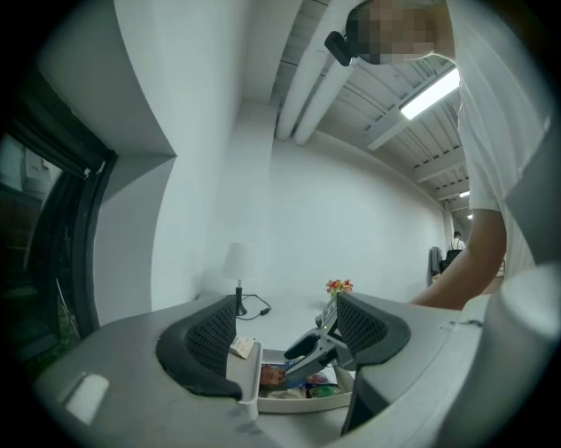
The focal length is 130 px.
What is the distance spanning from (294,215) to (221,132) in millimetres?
912

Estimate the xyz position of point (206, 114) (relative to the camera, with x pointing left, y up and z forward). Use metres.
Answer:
(0.331, 0.494, 0.459)

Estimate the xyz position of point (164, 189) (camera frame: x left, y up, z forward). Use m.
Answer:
(0.344, 0.104, 0.318)

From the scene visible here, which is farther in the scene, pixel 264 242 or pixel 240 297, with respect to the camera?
pixel 264 242

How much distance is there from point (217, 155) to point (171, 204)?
1.914 feet

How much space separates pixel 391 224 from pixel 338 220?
40.00 inches

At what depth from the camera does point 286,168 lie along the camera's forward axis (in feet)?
4.44

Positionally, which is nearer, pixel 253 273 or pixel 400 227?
pixel 253 273

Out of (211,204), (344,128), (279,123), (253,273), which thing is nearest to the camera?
(253,273)

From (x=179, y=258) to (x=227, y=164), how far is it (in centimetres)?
83.3

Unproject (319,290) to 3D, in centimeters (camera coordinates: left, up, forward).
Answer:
(-37.4, -64.4, 117.9)

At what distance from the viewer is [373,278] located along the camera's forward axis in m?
1.37

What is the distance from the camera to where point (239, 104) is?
1.02 m

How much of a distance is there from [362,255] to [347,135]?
67.82 inches

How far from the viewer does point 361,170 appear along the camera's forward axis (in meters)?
1.65

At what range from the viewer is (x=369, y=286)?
52.60 inches

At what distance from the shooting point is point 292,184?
1.33 metres

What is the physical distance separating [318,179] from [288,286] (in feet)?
3.79

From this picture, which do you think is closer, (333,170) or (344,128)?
(333,170)

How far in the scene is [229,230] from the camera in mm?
935

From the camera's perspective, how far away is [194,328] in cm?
4.5

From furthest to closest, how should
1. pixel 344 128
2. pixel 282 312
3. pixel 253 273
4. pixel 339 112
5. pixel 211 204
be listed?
1. pixel 344 128
2. pixel 339 112
3. pixel 211 204
4. pixel 282 312
5. pixel 253 273

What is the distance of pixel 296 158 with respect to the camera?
4.629ft
